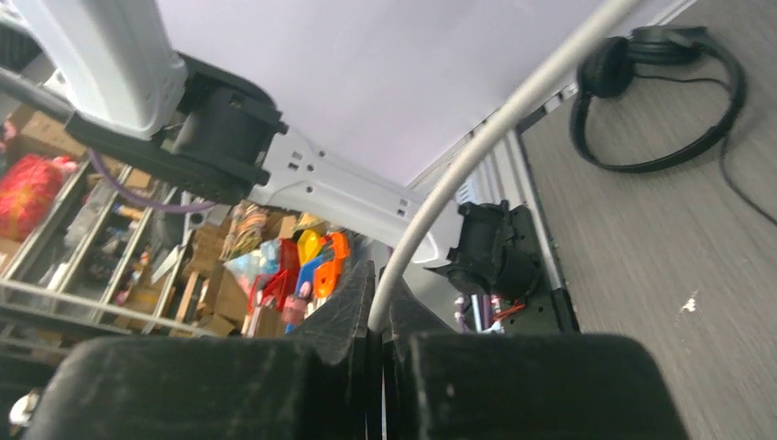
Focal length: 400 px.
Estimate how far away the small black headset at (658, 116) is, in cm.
41.1
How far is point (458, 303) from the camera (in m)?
0.556
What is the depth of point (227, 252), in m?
3.396
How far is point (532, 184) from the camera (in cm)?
54.3
